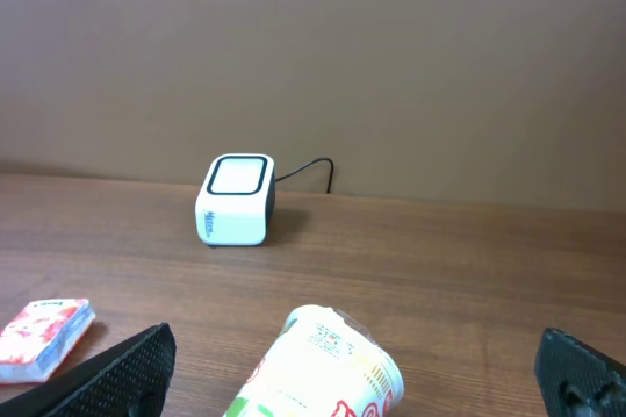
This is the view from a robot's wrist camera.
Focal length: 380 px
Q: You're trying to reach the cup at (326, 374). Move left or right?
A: left
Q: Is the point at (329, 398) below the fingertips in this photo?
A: yes
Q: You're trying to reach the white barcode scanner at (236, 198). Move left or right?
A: left
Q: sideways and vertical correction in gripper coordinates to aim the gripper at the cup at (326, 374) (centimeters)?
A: 1.7 centimeters left; 10.7 centimeters down
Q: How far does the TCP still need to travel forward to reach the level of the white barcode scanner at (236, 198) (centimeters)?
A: 37.2 centimeters
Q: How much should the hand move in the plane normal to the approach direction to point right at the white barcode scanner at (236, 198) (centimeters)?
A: 15.6 centimeters left; 11.9 centimeters down
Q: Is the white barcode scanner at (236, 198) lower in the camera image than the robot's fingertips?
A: no
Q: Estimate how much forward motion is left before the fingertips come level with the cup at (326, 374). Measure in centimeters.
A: 8.5 centimeters
